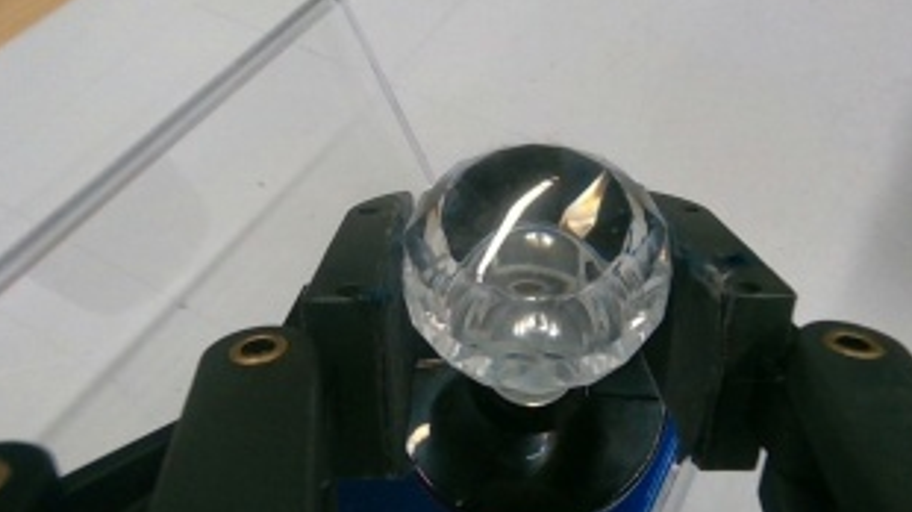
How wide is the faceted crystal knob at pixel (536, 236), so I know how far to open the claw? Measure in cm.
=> 3.6
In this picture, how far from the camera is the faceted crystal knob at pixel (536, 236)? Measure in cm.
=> 8.8
